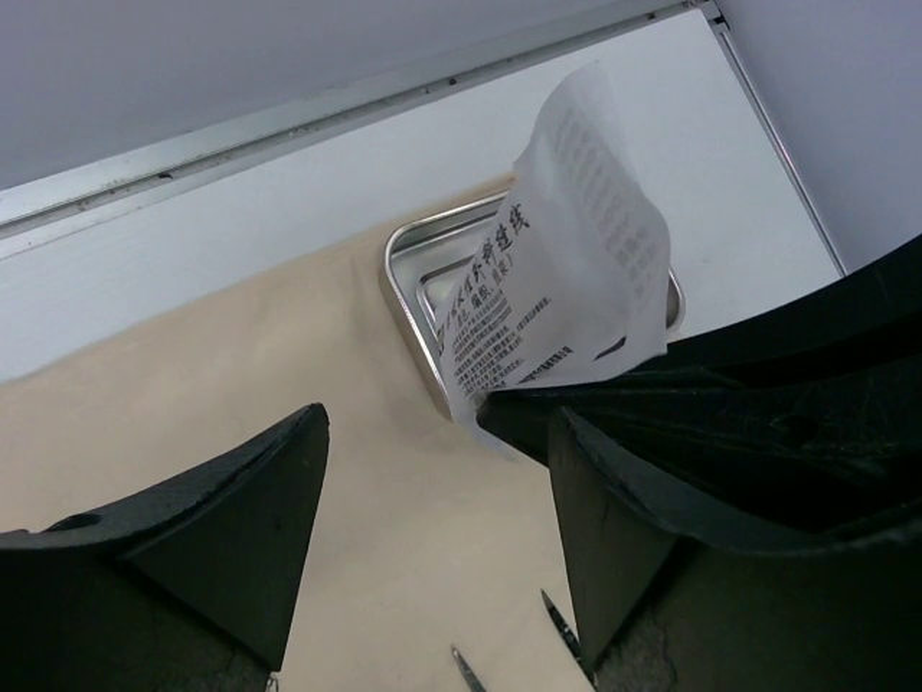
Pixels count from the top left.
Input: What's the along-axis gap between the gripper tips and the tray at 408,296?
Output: Roughly 22.6 centimeters ahead of the tips.
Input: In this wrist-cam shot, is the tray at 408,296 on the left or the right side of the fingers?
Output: Confirmed: left.
